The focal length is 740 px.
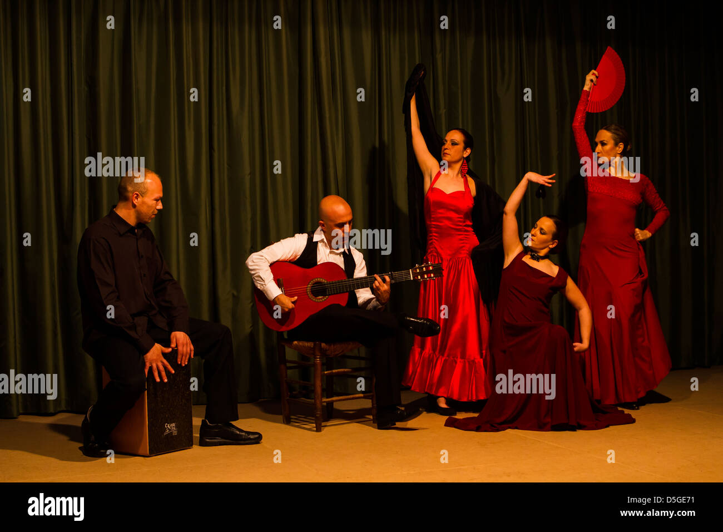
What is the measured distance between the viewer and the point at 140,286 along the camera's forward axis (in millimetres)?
3438

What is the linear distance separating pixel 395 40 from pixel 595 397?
261 centimetres

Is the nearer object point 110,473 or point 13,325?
point 110,473

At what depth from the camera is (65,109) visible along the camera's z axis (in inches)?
170

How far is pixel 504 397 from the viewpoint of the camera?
3859mm

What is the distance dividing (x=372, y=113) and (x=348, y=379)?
1755mm

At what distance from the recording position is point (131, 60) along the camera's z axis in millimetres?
4398

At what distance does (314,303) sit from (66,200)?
1.67 m

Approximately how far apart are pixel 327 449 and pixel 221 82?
7.88 feet

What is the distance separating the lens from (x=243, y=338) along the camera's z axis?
4.63m

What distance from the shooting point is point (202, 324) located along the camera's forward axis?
3578 millimetres

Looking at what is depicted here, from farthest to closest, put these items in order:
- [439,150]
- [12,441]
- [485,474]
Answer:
[439,150] → [12,441] → [485,474]

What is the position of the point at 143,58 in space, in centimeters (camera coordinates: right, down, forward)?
(-131, -124, 445)

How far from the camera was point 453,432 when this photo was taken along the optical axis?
3.75 meters

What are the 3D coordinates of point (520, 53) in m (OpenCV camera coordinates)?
(1.12, -1.50, 5.25)

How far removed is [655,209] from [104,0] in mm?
3583

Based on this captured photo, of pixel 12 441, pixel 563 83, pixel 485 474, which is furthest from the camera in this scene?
pixel 563 83

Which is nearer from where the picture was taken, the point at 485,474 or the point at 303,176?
the point at 485,474

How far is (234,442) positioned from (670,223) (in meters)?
3.82

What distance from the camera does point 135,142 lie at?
4402mm

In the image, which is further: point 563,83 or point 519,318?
point 563,83

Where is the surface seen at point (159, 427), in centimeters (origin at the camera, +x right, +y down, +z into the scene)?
(-90, 72, 331)

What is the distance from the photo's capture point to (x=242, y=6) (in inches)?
183
